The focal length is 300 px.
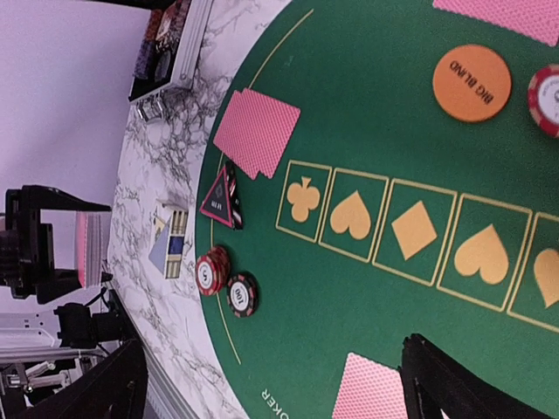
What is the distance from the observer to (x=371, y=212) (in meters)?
0.187

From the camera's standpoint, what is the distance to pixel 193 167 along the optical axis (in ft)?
1.182

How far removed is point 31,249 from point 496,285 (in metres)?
0.343

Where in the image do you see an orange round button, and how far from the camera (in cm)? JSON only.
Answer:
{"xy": [472, 83], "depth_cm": 13.7}

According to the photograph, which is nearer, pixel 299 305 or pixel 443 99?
pixel 443 99

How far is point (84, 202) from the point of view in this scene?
23.9cm

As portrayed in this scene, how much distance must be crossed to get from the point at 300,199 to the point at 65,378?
4.948 feet

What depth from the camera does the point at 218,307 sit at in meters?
0.301

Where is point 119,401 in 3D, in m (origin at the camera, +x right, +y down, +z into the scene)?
(-0.050, 0.064, 0.075)

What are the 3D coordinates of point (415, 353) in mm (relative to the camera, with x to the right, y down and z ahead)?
(48, 49, 85)

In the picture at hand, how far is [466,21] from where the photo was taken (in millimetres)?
138

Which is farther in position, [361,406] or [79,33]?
[79,33]

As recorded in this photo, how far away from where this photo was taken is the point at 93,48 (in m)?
0.524

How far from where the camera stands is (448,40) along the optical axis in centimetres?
14.8

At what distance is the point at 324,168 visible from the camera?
217 millimetres

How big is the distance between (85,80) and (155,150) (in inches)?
11.95

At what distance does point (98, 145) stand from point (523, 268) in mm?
747

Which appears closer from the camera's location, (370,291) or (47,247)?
(370,291)
